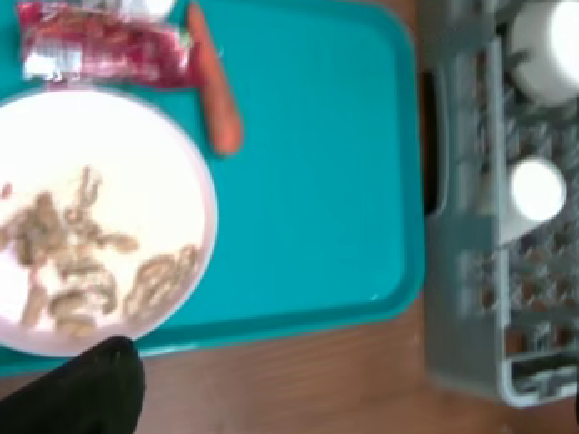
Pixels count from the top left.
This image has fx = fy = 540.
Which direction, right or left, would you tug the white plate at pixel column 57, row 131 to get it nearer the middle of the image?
right
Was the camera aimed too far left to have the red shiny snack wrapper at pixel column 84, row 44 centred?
no
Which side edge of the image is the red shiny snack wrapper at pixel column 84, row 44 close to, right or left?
left
